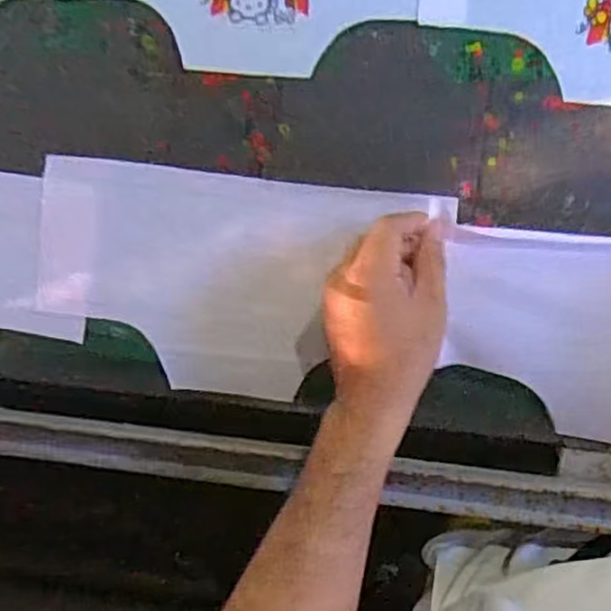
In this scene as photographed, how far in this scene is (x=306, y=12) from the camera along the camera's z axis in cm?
55.4

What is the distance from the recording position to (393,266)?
0.452m

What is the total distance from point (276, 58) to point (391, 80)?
89 mm

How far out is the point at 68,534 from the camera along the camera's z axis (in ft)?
3.484

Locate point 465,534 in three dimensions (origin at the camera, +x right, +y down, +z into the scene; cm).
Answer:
(14.3, 20.5, 58.5)

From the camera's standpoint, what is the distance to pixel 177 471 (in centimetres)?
58.0

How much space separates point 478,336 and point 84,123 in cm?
35.2

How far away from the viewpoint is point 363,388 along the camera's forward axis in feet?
1.451

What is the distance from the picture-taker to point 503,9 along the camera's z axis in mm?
504

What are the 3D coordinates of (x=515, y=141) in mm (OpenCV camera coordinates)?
(154, -118, 498)

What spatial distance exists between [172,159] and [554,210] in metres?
0.295

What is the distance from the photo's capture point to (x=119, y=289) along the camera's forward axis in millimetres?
596

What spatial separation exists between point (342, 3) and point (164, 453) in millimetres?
369

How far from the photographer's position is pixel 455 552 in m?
0.566

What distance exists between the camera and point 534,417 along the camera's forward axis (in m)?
0.490

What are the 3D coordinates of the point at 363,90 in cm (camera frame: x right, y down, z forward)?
(4.8, -15.6, 53.8)

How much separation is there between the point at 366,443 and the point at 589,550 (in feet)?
0.758
